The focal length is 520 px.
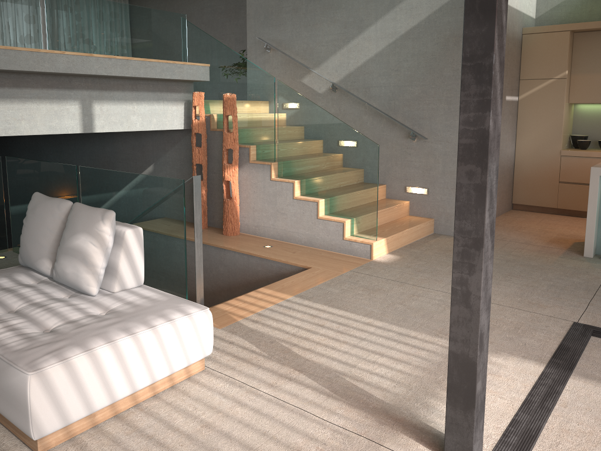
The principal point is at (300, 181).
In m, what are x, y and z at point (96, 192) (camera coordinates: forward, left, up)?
(4.19, 1.65, -0.08)

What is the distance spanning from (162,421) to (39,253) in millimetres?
1493

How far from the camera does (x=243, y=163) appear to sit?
5980 millimetres

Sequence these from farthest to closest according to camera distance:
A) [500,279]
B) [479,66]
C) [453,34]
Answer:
1. [453,34]
2. [500,279]
3. [479,66]

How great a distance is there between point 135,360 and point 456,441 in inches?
58.4

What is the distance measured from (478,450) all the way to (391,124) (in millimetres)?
4560

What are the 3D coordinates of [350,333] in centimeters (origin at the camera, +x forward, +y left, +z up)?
(339, -32, -99)

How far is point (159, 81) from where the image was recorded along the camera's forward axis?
5.96 metres

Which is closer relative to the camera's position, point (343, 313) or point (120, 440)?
point (120, 440)

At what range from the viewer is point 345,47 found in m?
6.60

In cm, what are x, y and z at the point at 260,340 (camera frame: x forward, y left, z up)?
(329, 26, -101)

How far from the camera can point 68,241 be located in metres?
3.09

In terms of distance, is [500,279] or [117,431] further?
[500,279]

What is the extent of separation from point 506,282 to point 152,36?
4390 mm

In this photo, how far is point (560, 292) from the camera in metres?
4.17

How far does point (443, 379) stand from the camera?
282 cm

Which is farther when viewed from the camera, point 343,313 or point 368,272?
point 368,272

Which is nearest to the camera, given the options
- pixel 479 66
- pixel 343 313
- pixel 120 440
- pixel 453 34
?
pixel 479 66

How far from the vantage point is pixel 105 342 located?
2.38 meters

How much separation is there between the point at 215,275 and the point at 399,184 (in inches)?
96.7

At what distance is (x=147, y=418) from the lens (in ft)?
8.08

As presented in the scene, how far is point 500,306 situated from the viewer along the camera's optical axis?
3873mm

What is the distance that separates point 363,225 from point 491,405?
2693 mm
